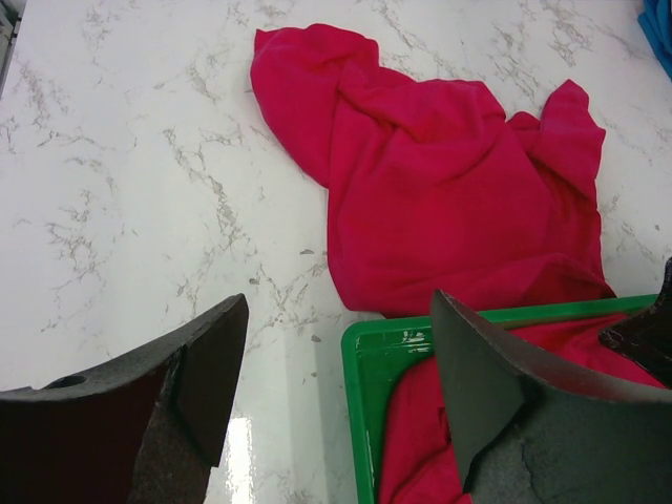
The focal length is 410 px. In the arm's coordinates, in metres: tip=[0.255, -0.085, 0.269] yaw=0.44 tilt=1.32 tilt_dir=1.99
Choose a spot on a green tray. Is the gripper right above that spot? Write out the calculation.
Green tray: pixel (381, 349)
Spot straight below the gripper: (319, 391)
Gap right in the picture ≈ 0.059 m
Gap up in the picture ≈ 0.039 m
Picture right, in the arm's axes = (cos(yaw), sin(yaw)) = (cos(0.44), sin(0.44)) = (0.905, 0.426)
Picture up, in the arm's axes = (-sin(yaw), cos(yaw)) = (-0.426, 0.905)
Move = gap right * picture right + gap up * picture up = 0.059 * (0.905, 0.426) + 0.039 * (-0.426, 0.905) = (0.037, 0.060) m
Target = tip + move = (0.255, -0.085) + (0.037, 0.060) = (0.292, -0.025) m
Length of the move = sqrt(0.037^2 + 0.060^2) = 0.070 m
Lined up (within 0.02 m)? 0.070 >= 0.02, so no
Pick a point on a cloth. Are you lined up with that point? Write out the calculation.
Cloth: pixel (465, 202)
Spot straight below the gripper: (319, 391)
Gap right in the picture ≈ 0.155 m
Gap up in the picture ≈ 0.196 m
Picture right, in the arm's axes = (cos(yaw), sin(yaw)) = (cos(0.44), sin(0.44)) = (0.905, 0.426)
Picture up, in the arm's axes = (-sin(yaw), cos(yaw)) = (-0.426, 0.905)
Move = gap right * picture right + gap up * picture up = 0.155 * (0.905, 0.426) + 0.196 * (-0.426, 0.905) = (0.057, 0.243) m
Target = tip + move = (0.255, -0.085) + (0.057, 0.243) = (0.312, 0.158) m
Length of the move = sqrt(0.057^2 + 0.243^2) = 0.250 m
Lined up (within 0.02 m)? 0.250 >= 0.02, so no
